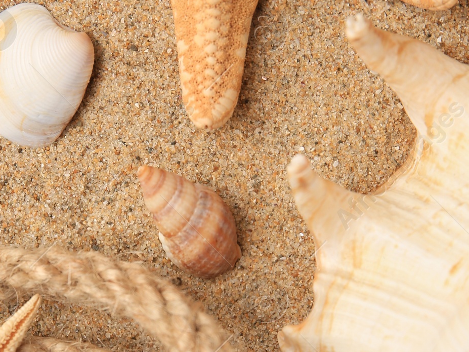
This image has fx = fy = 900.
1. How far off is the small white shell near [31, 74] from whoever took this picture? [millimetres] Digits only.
205
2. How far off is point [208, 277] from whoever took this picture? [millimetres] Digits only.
208
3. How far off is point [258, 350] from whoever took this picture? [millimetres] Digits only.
208
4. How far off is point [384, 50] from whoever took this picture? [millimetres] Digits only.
190
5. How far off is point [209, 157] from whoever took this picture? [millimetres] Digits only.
211
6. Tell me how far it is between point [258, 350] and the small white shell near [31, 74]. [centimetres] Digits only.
8.2
